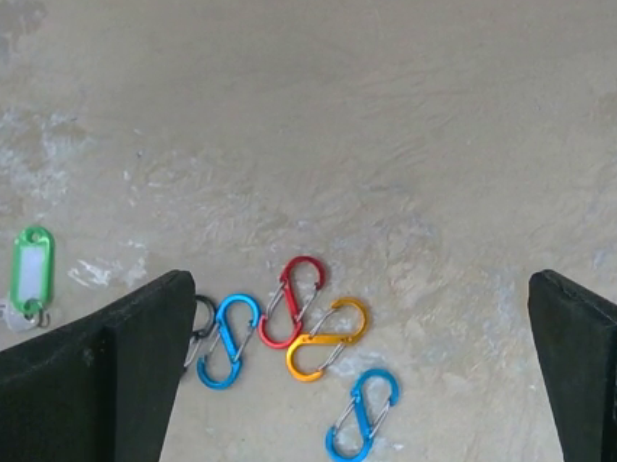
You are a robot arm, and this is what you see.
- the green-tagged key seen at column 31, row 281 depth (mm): 316
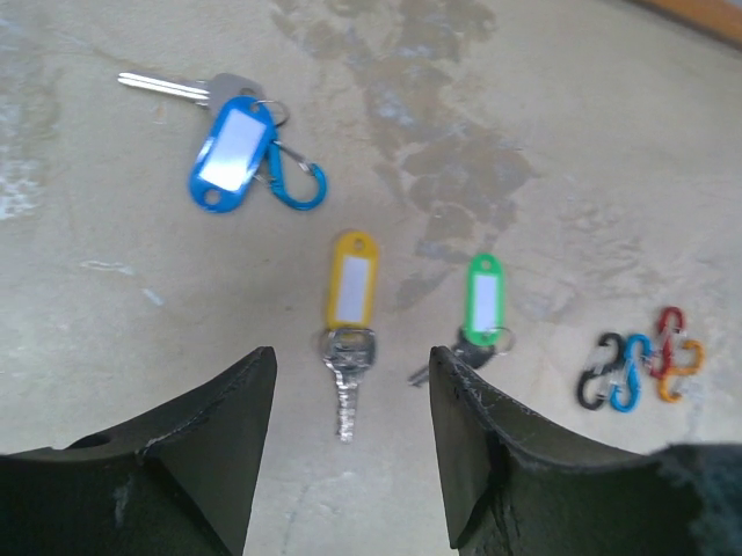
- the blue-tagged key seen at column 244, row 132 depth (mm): 179
